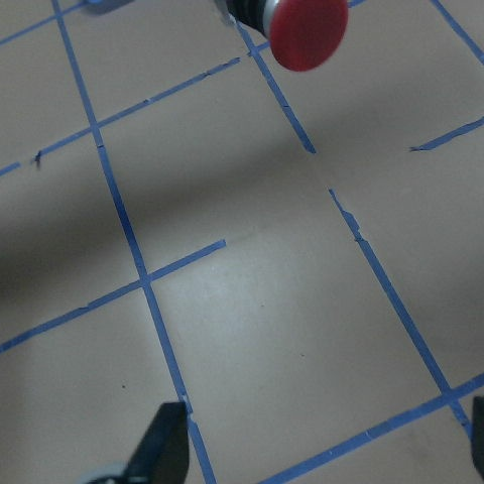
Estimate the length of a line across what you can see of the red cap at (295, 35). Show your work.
True size ≈ 4.2 cm
Edge pixels: (267, 35), (343, 35)
Size in the image = 343 − 267 = 76 px
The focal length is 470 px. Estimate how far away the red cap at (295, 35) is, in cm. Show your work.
Distance = focal length × true size ÷ size in the image = 470 × 4.2 ÷ 76 = 26.0 cm
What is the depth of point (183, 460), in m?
0.141
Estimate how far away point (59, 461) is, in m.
0.480
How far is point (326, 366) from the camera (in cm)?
46.8
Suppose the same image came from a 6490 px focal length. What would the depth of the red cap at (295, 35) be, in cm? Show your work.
Distance = focal length × true size ÷ size in the image = 6490 × 4.2 ÷ 76 = 358.7 cm
